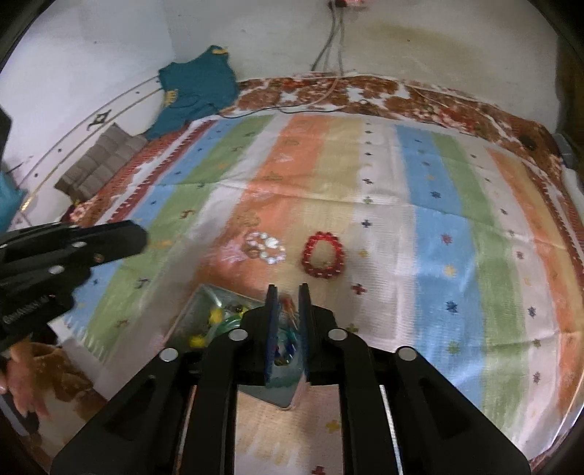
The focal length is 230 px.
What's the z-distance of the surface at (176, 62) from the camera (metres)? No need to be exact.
Close to 0.85 metres.

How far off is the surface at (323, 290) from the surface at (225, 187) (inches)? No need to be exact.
Best guess: 11 inches.

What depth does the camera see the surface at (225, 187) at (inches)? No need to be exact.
It's about 17 inches away.

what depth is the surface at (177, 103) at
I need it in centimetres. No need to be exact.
I'd estimate 75 centimetres.

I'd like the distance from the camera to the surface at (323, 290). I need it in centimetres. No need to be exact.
Looks like 28 centimetres.

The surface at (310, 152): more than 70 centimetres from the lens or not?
No.

